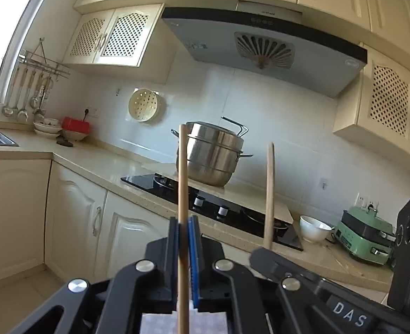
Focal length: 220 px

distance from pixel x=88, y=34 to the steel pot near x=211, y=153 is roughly 1222 millimetres
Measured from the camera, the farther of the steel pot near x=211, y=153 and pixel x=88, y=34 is pixel x=88, y=34.
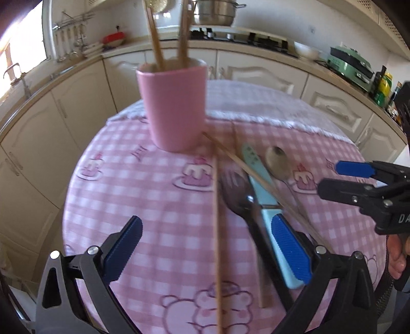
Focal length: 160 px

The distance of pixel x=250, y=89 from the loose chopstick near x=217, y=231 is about 340 millimetres.
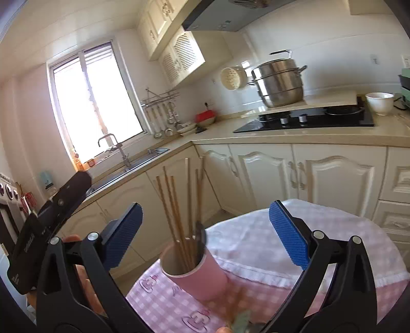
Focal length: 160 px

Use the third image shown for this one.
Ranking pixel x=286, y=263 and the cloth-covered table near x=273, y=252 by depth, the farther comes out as the cloth-covered table near x=273, y=252.
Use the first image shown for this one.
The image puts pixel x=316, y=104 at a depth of 1100 millimetres.
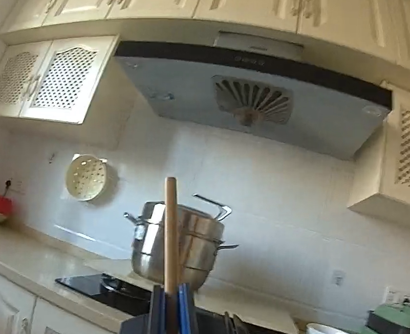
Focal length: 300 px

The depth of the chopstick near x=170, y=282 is 116 millimetres.
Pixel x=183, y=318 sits 94 millimetres from the camera.
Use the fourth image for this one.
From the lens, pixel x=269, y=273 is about 1141 millimetres away.
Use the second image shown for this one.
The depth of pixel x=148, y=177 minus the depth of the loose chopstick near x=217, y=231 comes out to 36 millimetres.
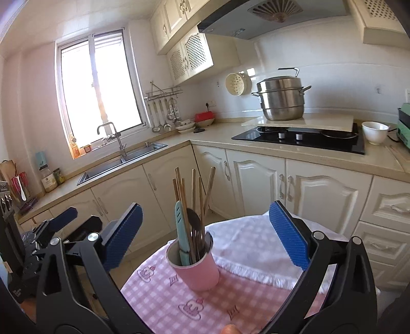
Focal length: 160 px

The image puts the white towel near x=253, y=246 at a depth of 329 millimetres.
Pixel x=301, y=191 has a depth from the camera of 614 millimetres.
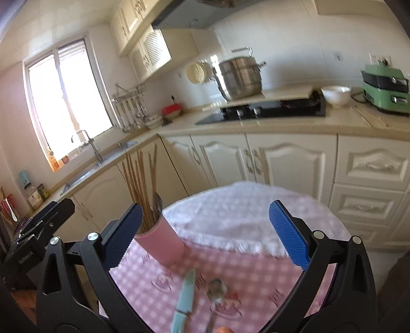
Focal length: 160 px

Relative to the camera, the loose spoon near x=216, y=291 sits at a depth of 202 millimetres.
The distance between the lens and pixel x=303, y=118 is 518 millimetres.
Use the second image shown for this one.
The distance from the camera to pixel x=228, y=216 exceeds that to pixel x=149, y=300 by 56 millimetres.
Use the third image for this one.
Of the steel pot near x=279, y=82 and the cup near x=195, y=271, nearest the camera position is the cup.
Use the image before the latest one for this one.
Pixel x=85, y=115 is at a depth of 1257 millimetres.
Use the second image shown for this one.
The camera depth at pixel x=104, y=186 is 171 millimetres.
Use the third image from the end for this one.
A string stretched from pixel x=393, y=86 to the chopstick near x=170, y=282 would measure 1178 millimetres.
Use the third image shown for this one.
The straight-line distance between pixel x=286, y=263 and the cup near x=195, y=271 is 169 millimetres.
